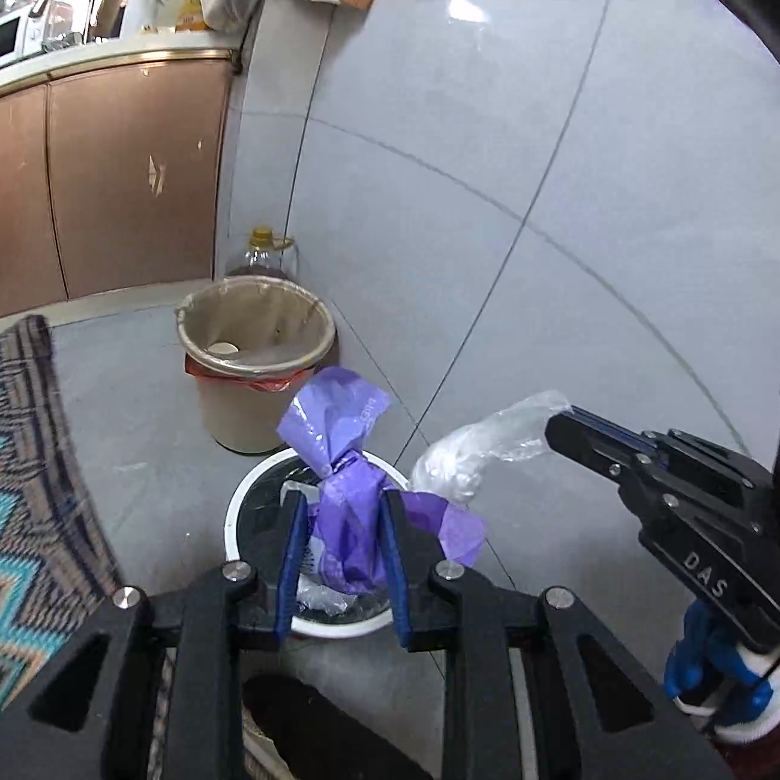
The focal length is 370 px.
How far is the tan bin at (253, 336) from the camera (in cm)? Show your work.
Physical span: about 33.1 cm
Edge pixels: (204, 424), (279, 278)
Apparent span = sqrt((279 - 204)^2 + (424 - 278)^2) = 164 px
Depth = focal length * physical span / apparent span = 370 * 33.1 / 164 = 74.7 cm
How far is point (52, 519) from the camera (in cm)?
15.0
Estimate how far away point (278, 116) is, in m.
0.582
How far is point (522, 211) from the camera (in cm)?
27.6
